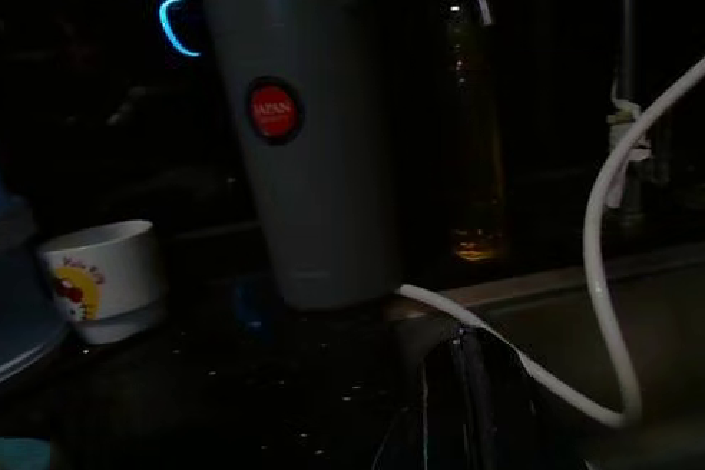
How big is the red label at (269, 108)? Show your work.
Actual size ≈ 3.8 cm
Edges: (253, 92), (292, 131)
Size in pixels = √((292 - 253)² + (131 - 92)²) = 55 px
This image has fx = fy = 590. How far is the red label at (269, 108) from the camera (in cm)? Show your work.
Distance from the camera = focal length · actual size / size in pixels = 590 · 3.8 / 55 = 40.8 cm
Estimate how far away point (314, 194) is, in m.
0.430
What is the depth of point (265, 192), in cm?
44.2
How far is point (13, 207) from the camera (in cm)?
41.9
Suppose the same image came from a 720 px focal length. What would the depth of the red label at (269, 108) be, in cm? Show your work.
Distance from the camera = focal length · actual size / size in pixels = 720 · 3.8 / 55 = 49.7 cm
